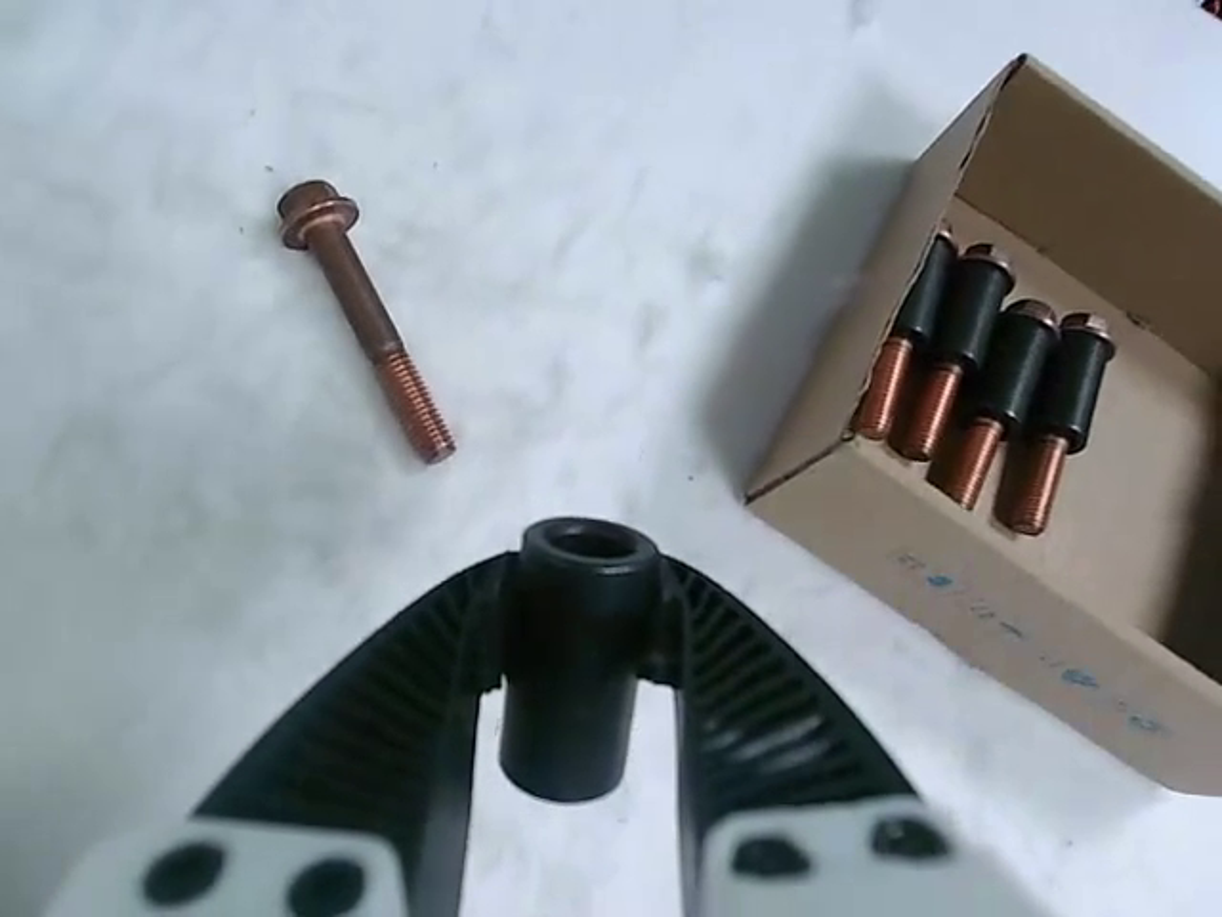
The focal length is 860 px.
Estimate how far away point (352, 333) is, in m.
0.219
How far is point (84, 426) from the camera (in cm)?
19.5
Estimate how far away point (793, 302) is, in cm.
26.0
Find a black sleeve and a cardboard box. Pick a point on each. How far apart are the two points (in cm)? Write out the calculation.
Black sleeve: at (577, 707), depth ≈ 12.3 cm
Cardboard box: at (993, 593), depth ≈ 20.5 cm
Gap across the image ≈ 9.4 cm
Depth gap = 20.5 − 12.3 = 8.2 cm
Distance = √(gap across the image² + depth gap²) = √(9.4² + 8.2²) = 12.5 cm
